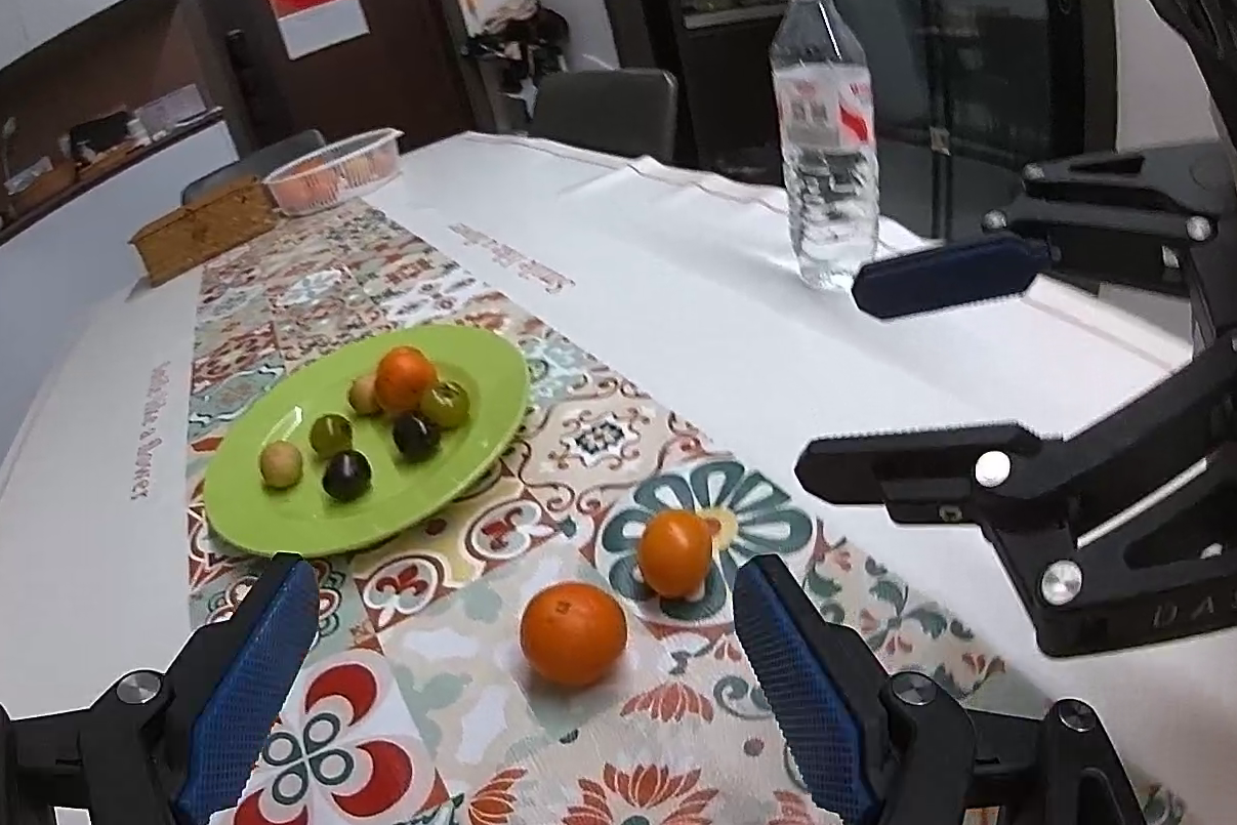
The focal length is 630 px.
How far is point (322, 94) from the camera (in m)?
2.151
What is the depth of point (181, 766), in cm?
6.2
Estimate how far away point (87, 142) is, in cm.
160.5
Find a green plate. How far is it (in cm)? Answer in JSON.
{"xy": [262, 519], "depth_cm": 33.0}
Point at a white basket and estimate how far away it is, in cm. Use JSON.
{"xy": [347, 167], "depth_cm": 95.5}
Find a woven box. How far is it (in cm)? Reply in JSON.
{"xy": [234, 213], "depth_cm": 96.2}
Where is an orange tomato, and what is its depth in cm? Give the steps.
Position in the image: (575, 634)
Edges: (534, 670), (610, 594)
Size in the image = sqrt((610 - 534)**2 + (670 - 594)**2) = 107 px
Real size ~ 3.8 cm
Distance from the camera = focal length * real size / size in the image = 630 * 3.8 / 107 = 22.4 cm
